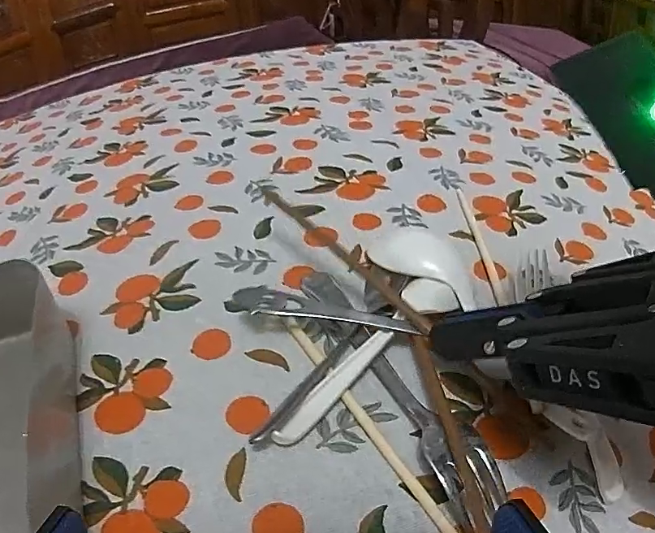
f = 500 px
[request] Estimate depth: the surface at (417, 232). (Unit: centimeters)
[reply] 29.5
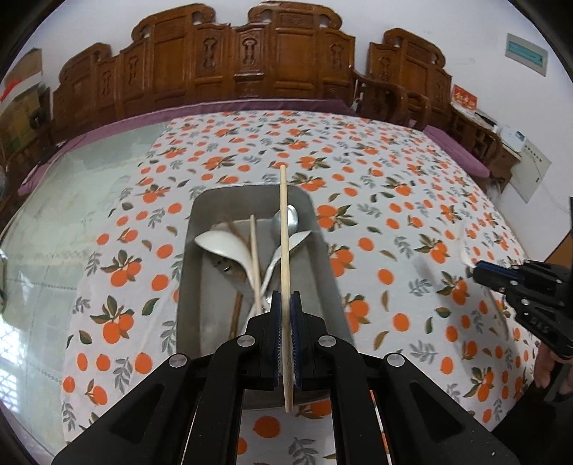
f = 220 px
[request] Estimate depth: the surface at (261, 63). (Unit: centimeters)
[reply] 89.2
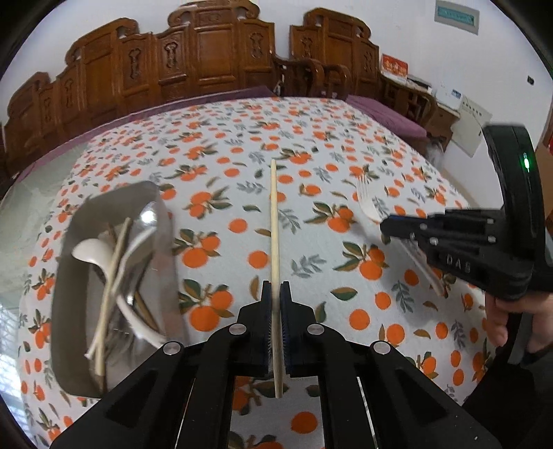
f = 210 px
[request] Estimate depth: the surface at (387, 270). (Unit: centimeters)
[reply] 21.1
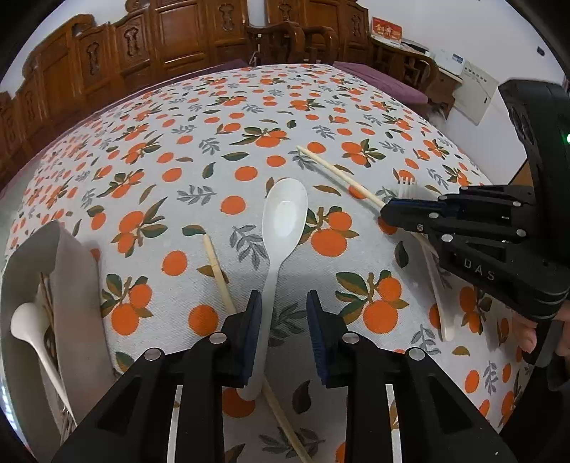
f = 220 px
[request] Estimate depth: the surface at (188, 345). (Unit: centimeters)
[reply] 11.9
